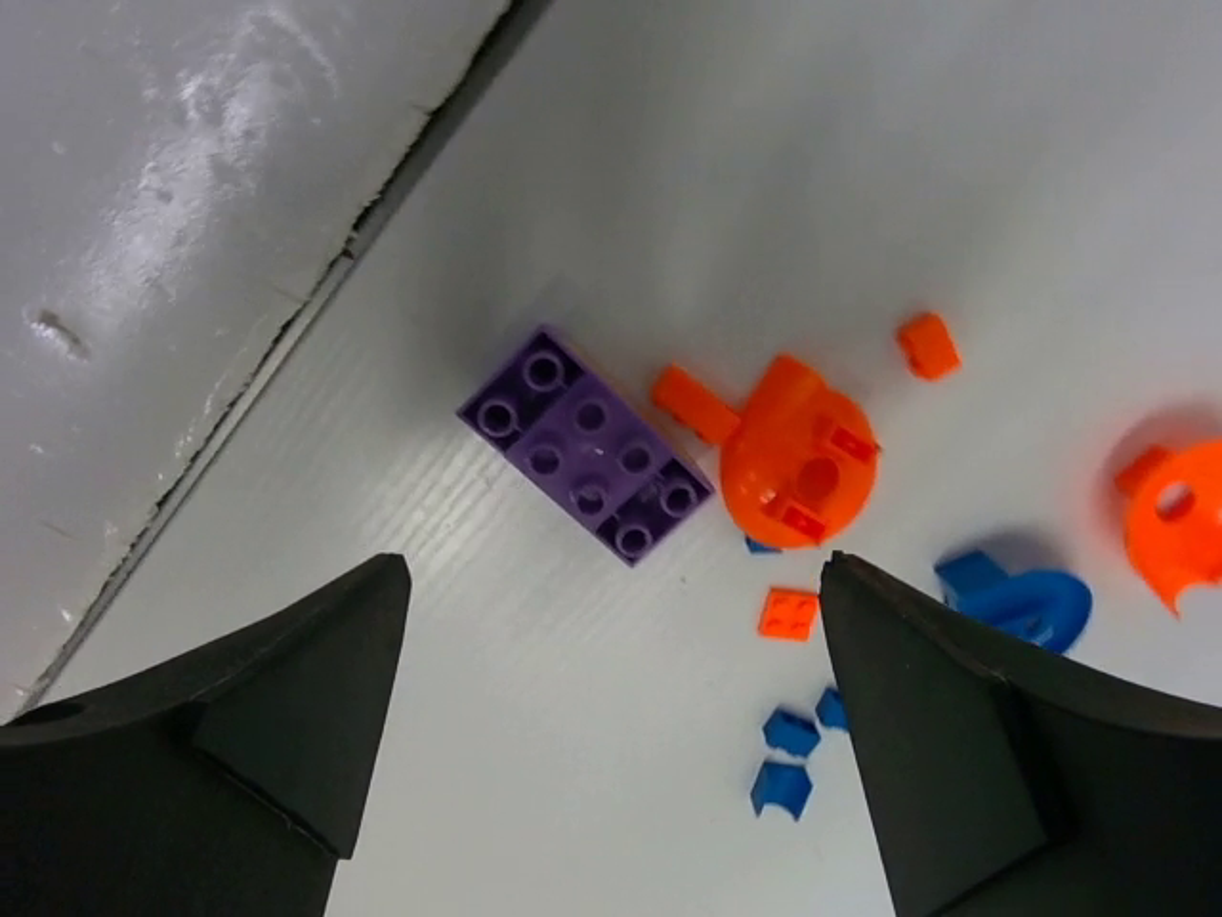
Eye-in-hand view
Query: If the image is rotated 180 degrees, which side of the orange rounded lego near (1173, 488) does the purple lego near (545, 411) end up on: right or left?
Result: Right
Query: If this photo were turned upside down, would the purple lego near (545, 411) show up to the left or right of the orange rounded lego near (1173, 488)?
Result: Right
